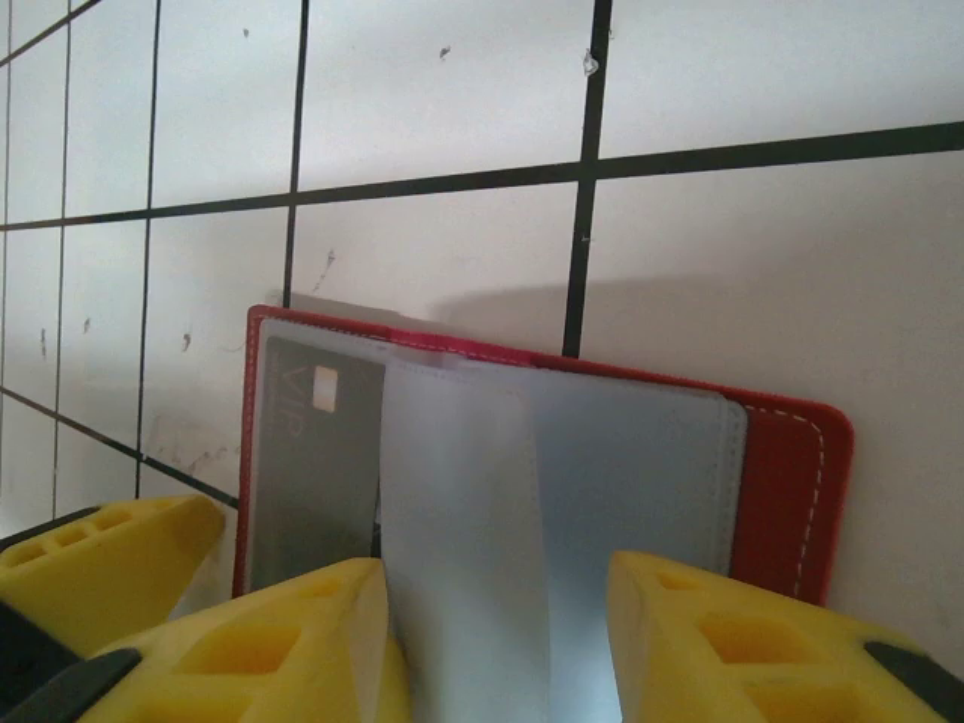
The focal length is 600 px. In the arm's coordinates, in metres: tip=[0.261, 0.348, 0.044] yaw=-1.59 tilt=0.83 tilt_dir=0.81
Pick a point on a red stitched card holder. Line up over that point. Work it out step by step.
Red stitched card holder: pixel (799, 452)
Spot straight below the gripper: (576, 554)
Offset right in the picture: about 0.039 m
Offset up in the picture: about 0.021 m
Picture right, in the arm's axes = (cos(yaw), sin(yaw)) = (cos(-1.59), sin(-1.59)) = (-0.019, -1.000)
Picture up, in the arm's axes = (-sin(yaw), cos(yaw)) = (1.000, -0.019)
Move = offset right * picture right + offset up * picture up = 0.039 * (-0.019, -1.000) + 0.021 * (1.000, -0.019) = (0.020, -0.039) m
New position = tip + move = (0.261, 0.348) + (0.020, -0.039) = (0.281, 0.309) m
Distance to move = sqrt(0.020^2 + (-0.039)^2) = 0.044 m
Lined up before the move (within 0.02 m)? 0.044 >= 0.02, so no
